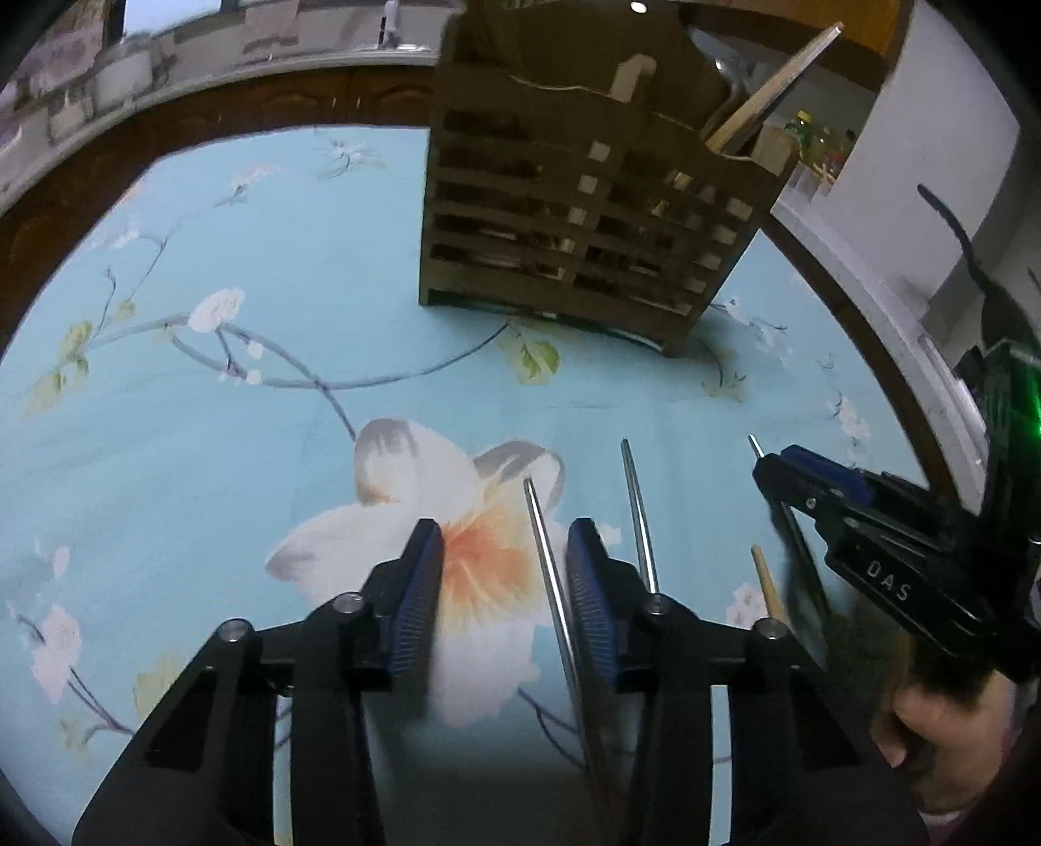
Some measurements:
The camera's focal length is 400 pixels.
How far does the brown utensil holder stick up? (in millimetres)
108 mm

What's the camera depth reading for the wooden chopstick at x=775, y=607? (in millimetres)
131 mm

